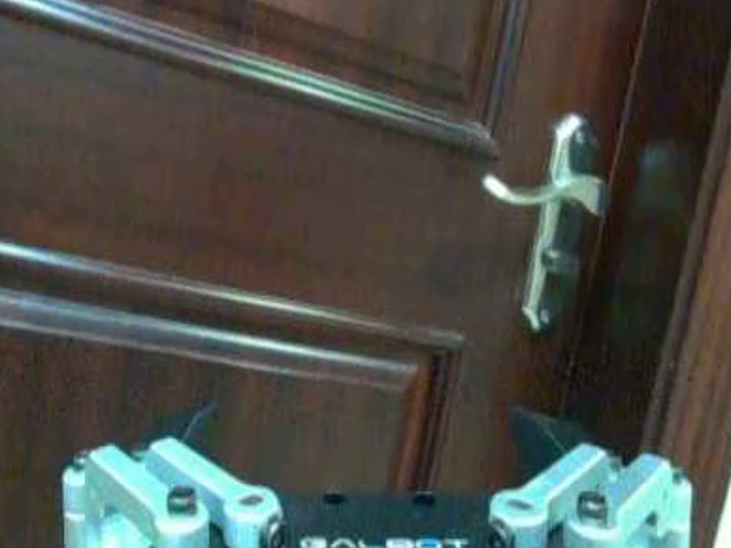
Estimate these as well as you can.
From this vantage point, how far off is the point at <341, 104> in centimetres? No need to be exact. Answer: 47 cm
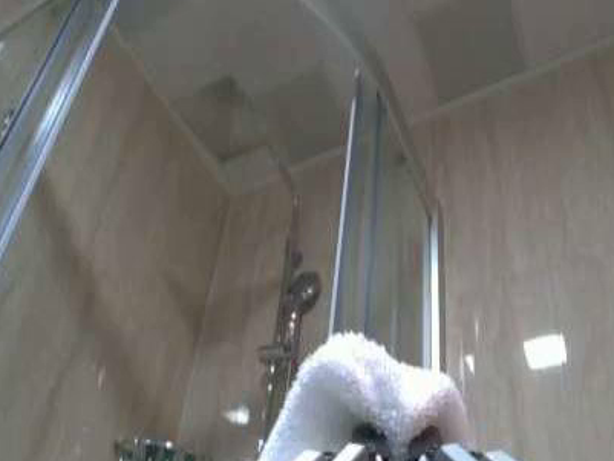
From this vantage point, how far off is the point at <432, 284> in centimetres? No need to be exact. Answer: 125 cm
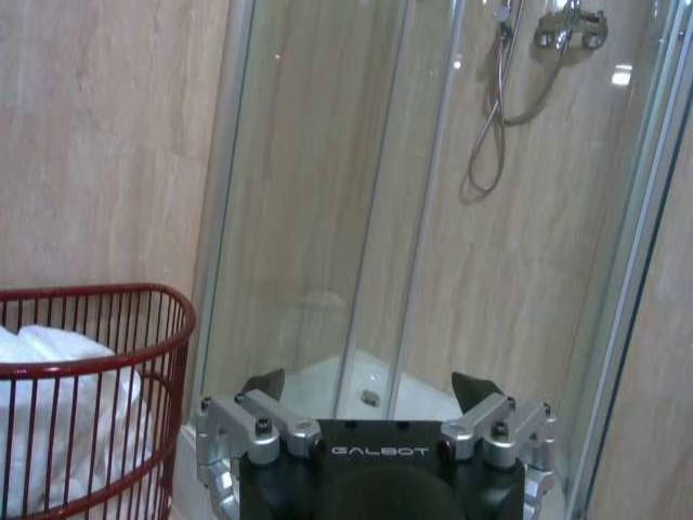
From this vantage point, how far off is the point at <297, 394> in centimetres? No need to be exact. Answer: 66 cm
